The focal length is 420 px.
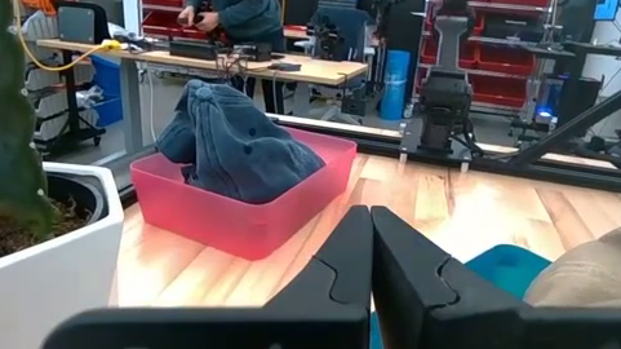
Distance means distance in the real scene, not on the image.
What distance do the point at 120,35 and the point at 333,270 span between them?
9.854 feet

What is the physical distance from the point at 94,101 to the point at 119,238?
11.731 ft

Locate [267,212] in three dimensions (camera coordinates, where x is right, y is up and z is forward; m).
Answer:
(-0.042, -0.037, 0.421)

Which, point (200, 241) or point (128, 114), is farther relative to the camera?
point (128, 114)

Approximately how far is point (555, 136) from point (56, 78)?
3.147 meters

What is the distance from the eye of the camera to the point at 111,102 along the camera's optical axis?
354.6cm

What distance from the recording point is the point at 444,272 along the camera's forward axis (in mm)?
69

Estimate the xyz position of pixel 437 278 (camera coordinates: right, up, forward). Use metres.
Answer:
(0.020, -0.017, 0.067)

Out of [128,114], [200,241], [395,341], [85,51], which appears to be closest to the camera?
[395,341]

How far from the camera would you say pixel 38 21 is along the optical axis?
263.0 centimetres

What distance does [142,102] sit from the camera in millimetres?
3104

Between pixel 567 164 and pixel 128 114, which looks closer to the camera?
pixel 567 164

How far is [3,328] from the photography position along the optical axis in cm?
19.1

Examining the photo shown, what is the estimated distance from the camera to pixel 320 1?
197.65 inches

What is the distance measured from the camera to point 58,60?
2.807 m

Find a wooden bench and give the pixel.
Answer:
(302,66)

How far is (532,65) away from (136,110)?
3890mm

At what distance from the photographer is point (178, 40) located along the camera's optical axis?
248.2 cm
